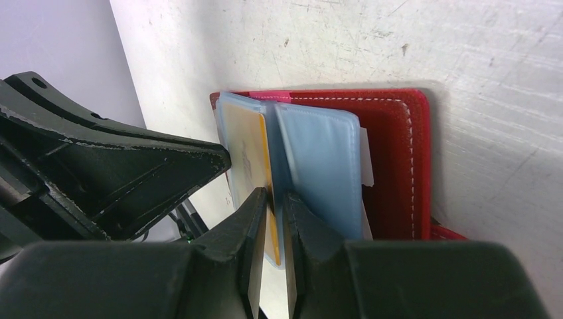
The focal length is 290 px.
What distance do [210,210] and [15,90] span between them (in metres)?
0.225

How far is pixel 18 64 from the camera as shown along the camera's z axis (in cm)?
44.7

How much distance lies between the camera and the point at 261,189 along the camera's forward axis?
0.454 ft

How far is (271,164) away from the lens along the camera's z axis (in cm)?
13.7

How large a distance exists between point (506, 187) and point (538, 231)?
0.038 feet

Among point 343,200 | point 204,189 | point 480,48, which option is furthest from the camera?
point 204,189

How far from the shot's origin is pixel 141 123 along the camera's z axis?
0.584m

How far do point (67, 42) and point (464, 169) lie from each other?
59.0cm

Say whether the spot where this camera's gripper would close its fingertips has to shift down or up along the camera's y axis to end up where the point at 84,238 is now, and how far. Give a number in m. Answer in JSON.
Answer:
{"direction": "down", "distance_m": 0.024}

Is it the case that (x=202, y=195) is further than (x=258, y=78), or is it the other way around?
(x=202, y=195)

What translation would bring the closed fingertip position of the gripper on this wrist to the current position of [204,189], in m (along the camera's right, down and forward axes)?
(-0.081, 0.017, 0.177)

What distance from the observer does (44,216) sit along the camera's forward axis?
0.460 feet

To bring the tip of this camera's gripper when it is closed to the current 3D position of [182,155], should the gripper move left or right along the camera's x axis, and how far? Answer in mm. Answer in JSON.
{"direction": "left", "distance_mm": 54}

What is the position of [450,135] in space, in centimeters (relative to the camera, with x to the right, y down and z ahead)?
(4.5, -0.6, 7.5)

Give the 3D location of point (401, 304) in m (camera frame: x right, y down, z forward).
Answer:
(0.012, 0.015, 0.029)

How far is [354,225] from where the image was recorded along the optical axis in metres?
0.104

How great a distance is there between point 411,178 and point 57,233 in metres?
0.165

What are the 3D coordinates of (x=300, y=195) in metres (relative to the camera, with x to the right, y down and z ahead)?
(0.010, 0.016, 0.132)

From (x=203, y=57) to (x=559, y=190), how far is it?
0.195m

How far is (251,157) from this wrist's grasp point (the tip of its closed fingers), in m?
0.024

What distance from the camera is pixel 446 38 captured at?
0.225 ft

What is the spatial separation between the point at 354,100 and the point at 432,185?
3.6cm

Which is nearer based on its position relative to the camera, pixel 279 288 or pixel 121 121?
pixel 279 288

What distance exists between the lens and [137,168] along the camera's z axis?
16.2 cm

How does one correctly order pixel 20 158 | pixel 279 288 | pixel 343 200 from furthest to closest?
pixel 279 288
pixel 20 158
pixel 343 200

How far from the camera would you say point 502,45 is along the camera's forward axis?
0.060m

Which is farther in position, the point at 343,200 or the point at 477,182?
the point at 343,200
